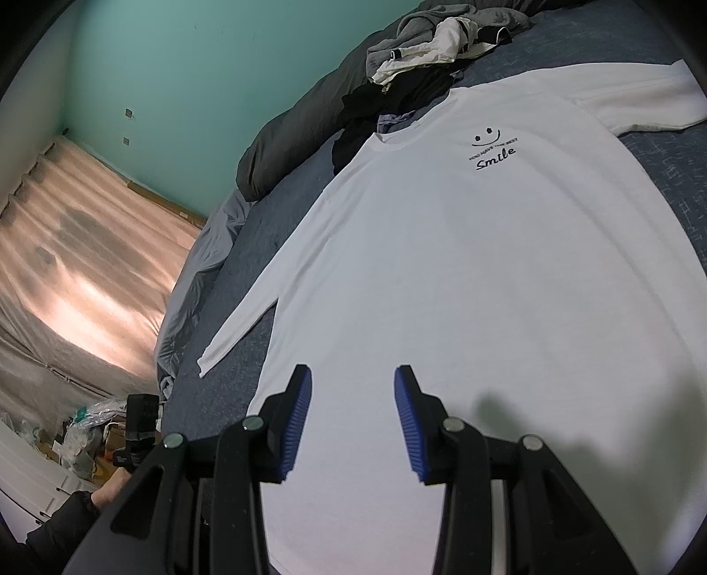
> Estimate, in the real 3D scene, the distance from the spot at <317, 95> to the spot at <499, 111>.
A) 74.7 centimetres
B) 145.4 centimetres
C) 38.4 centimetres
A)
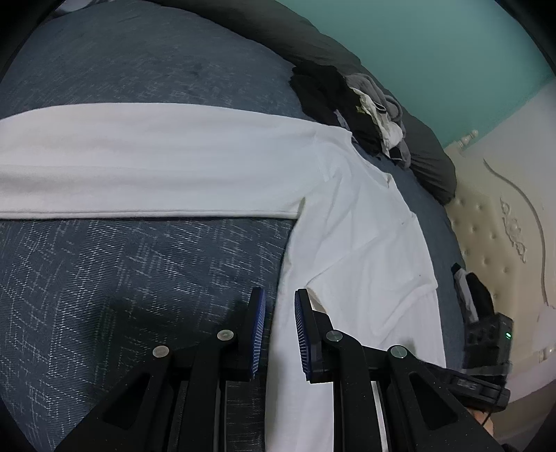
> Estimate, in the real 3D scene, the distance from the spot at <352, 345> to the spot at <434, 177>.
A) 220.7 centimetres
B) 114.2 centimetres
B)
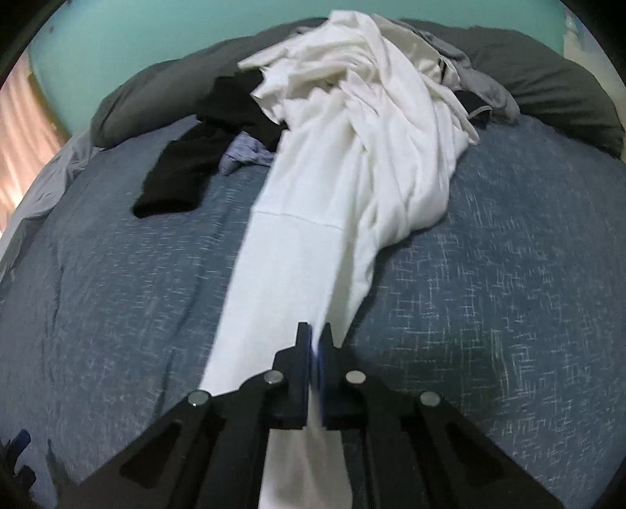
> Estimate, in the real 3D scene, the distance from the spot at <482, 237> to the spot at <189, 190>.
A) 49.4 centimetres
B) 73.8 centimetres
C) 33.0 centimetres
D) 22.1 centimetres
C)
